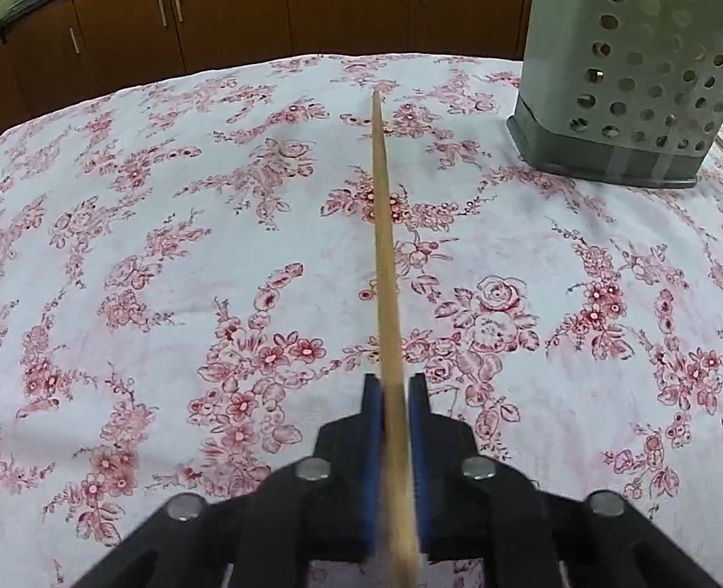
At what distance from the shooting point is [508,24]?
111.7 centimetres

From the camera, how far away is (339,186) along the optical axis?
19.8 centimetres

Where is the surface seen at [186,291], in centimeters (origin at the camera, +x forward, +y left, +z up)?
(16.1, 7.2, 0.1)

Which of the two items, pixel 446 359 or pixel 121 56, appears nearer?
pixel 446 359

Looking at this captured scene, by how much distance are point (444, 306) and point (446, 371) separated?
27mm

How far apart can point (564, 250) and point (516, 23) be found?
1358 millimetres

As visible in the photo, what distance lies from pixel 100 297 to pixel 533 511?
18.1 cm

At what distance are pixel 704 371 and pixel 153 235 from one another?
254mm

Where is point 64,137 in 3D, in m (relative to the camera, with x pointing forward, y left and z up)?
(0.268, 0.254, 0.128)

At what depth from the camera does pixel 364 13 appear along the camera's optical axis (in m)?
1.102

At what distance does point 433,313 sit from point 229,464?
0.290 feet

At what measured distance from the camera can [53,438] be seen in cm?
12.0

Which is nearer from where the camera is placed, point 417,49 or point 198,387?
point 198,387

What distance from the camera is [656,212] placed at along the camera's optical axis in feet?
0.600

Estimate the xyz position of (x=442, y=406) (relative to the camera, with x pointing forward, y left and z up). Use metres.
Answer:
(0.128, -0.026, -0.036)

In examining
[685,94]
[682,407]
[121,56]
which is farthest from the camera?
[121,56]

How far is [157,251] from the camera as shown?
0.177m

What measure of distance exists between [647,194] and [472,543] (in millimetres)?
217

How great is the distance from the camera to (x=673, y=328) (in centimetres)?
13.9

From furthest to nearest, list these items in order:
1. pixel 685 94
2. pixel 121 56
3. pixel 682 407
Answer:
1. pixel 121 56
2. pixel 685 94
3. pixel 682 407

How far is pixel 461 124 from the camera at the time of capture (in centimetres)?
23.3

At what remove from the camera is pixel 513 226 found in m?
0.177

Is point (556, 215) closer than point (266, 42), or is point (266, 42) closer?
point (556, 215)
